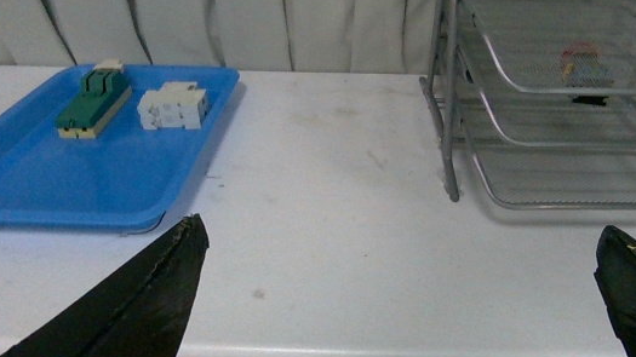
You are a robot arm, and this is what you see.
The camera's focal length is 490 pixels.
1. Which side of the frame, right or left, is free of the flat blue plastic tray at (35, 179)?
right
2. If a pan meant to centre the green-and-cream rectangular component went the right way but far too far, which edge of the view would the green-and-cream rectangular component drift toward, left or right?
right
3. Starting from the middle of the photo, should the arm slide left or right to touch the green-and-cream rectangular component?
left
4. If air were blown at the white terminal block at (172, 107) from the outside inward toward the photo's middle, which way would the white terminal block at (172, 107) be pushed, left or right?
right
